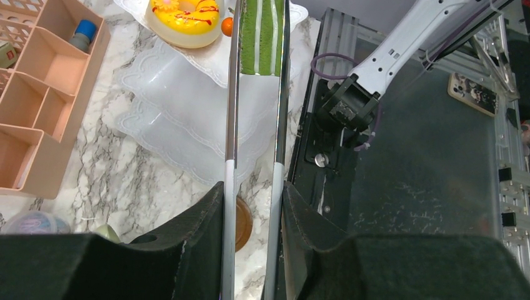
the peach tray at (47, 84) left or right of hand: left
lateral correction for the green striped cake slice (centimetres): right 0.5
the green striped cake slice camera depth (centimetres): 13.9
